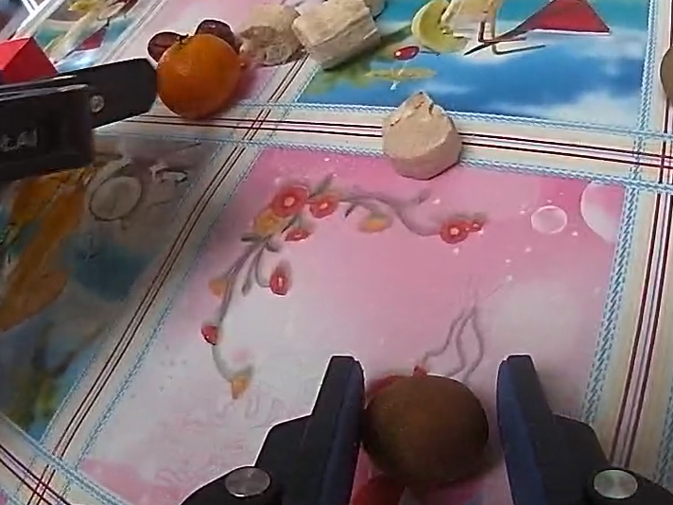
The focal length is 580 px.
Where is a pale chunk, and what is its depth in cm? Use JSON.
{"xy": [422, 148], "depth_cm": 16.4}
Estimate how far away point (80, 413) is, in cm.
14.7
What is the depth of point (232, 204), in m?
0.19
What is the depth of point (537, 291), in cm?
14.2
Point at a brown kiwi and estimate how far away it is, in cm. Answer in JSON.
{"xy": [426, 430], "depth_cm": 11.0}
